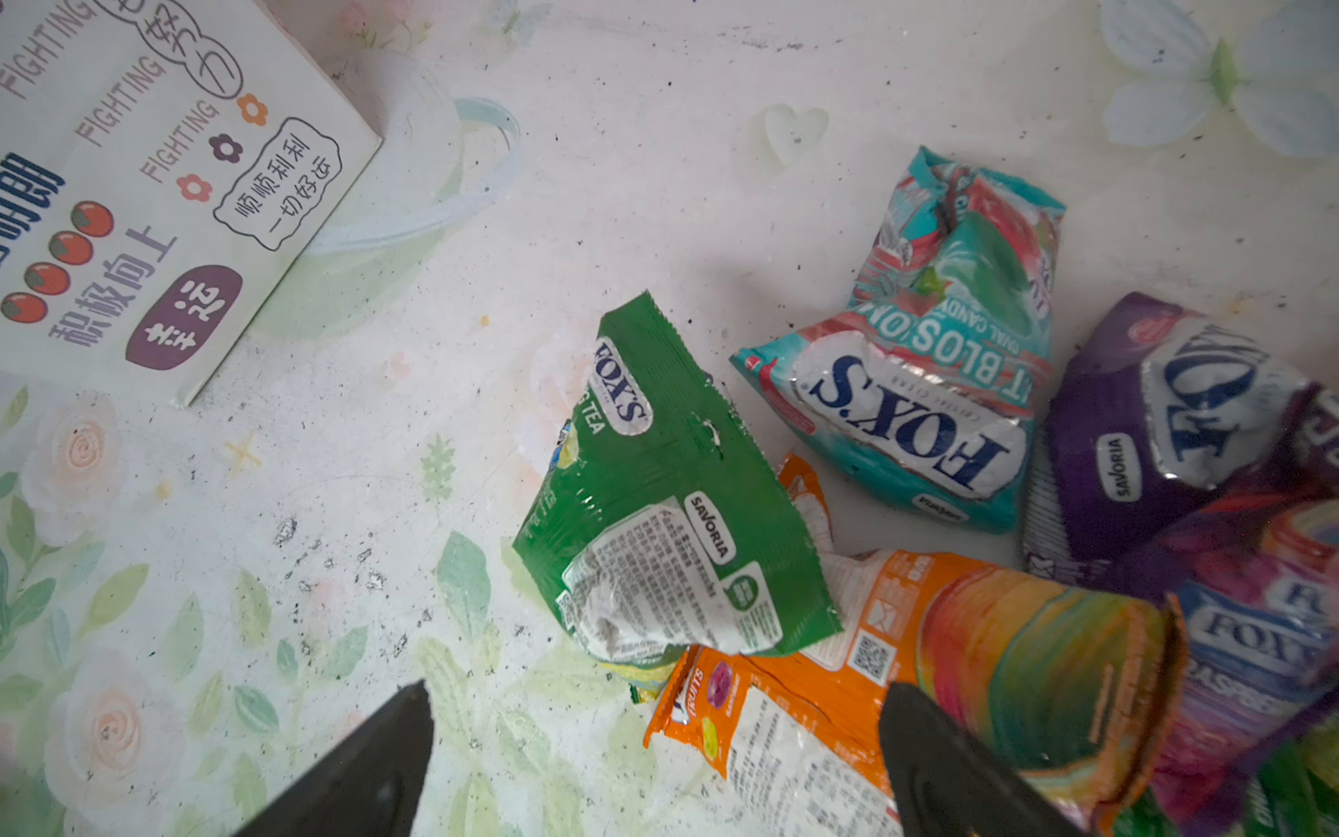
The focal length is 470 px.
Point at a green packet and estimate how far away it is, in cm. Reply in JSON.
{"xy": [662, 542], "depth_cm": 13.9}
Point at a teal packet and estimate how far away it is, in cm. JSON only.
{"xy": [904, 385], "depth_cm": 16.0}
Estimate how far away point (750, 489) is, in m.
0.148
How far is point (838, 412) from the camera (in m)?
0.173
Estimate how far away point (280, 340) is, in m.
0.302
